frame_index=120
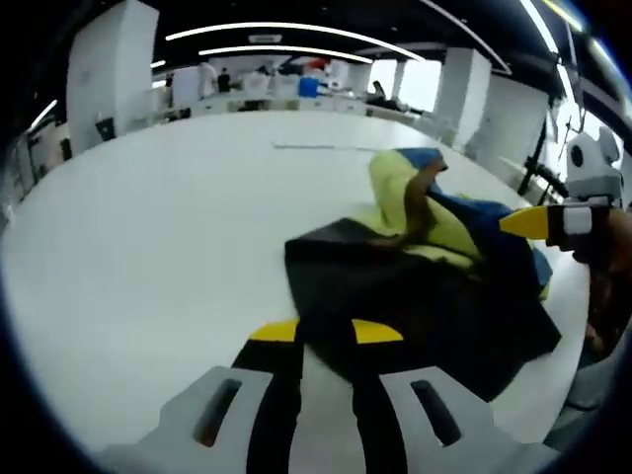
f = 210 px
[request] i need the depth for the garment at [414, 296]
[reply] 13.2 cm
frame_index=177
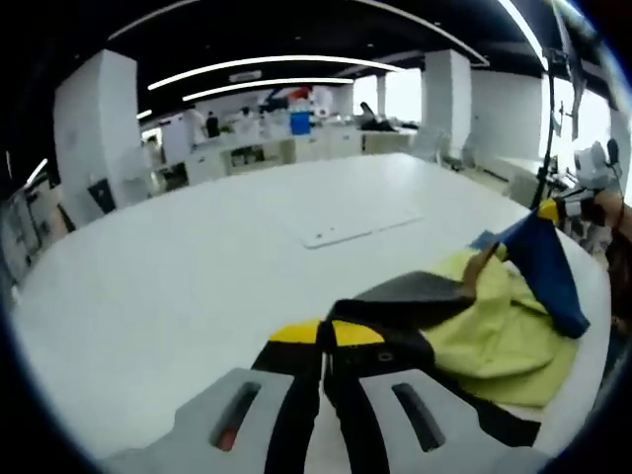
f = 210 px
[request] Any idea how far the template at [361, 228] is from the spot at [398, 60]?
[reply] 514.0 cm
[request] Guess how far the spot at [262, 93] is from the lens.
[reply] 488.9 cm
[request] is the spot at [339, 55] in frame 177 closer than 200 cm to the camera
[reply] no
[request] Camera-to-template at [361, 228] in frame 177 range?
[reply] 42.8 cm
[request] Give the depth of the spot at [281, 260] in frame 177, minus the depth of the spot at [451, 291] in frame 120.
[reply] 21.7 cm
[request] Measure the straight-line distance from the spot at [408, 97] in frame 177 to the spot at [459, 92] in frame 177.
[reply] 161.6 cm
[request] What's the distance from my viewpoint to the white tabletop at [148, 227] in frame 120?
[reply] 17.3 cm
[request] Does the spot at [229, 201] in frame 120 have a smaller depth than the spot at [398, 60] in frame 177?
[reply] yes
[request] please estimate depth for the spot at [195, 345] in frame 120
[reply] 9.9 cm
